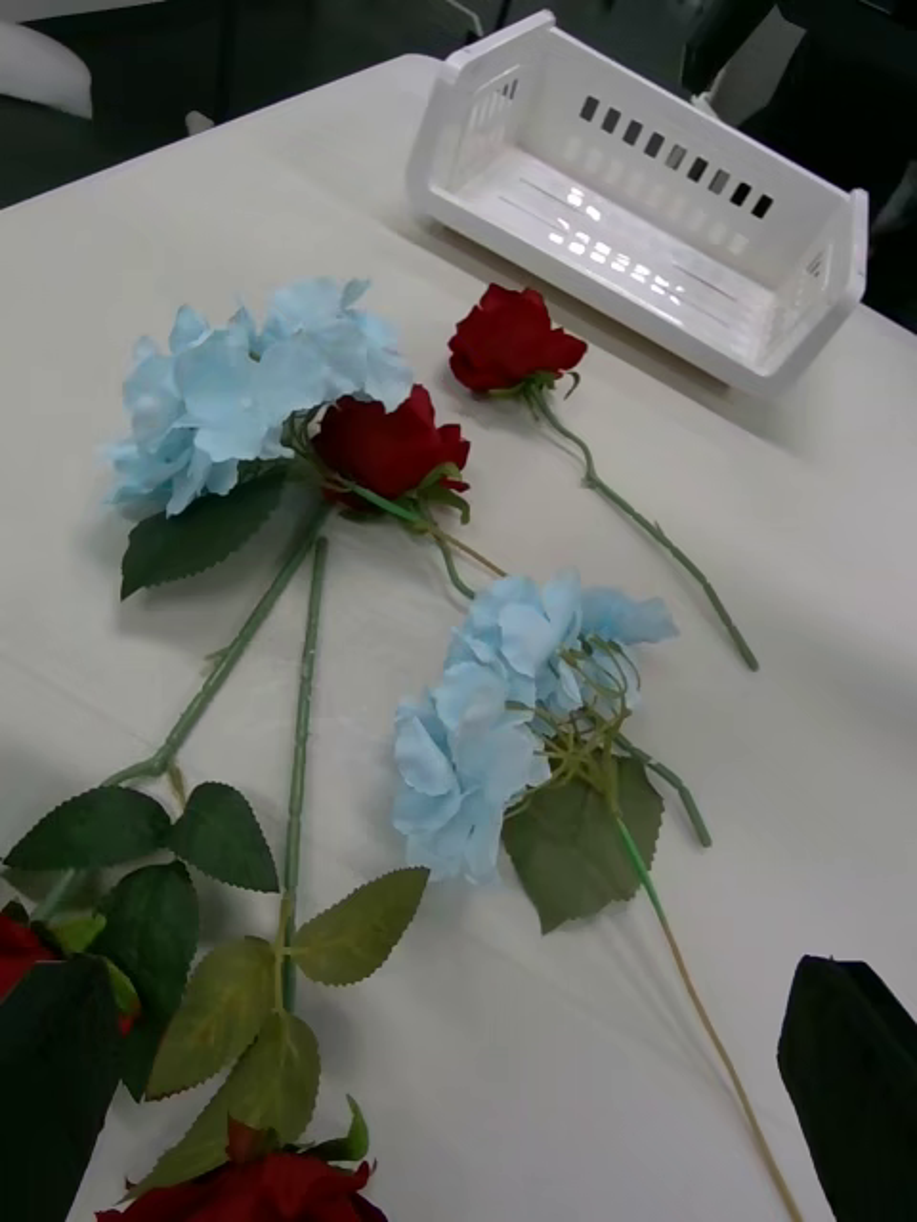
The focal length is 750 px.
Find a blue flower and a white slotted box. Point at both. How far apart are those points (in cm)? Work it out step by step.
Blue flower: at (457, 760), depth ≈ 29.3 cm
White slotted box: at (553, 155), depth ≈ 79.2 cm
Offset in the image plane ≈ 55.5 cm
Depth offset = 79.2 − 29.3 = 49.9 cm
Distance = √(offset in the image plane² + depth offset²) = √(55.5² + 49.9²) = 74.6 cm
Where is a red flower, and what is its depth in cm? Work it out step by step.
Pixel: (505, 337)
Edges: (467, 386), (547, 313)
Span in the image = √((547 − 467)² + (386 − 313)²) = 108 px
Physical span ≈ 7.6 cm
Depth = focal length × physical span / span in the image = 750 × 7.6 / 108 = 52.8 cm
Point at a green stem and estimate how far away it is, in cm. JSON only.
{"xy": [535, 396], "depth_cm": 54.8}
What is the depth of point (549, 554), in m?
0.462
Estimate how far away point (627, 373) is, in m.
0.615
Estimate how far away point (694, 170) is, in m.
0.749
